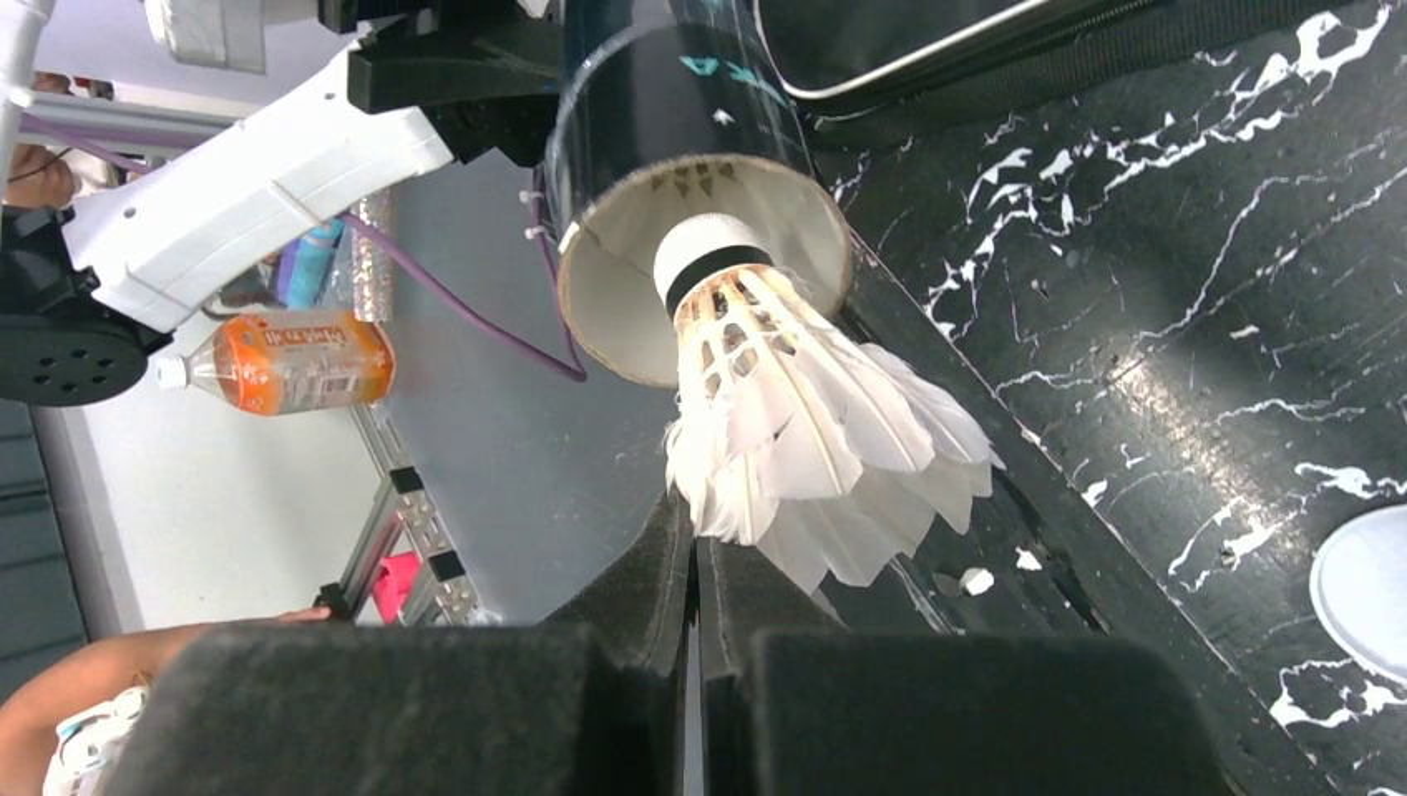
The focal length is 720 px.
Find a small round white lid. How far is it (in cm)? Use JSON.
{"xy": [1361, 563], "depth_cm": 25.5}
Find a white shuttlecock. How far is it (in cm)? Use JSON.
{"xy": [823, 448], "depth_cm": 11.8}
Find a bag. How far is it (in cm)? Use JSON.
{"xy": [901, 67], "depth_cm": 32.2}
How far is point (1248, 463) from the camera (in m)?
0.275
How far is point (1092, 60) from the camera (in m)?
0.290
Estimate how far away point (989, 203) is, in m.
0.329
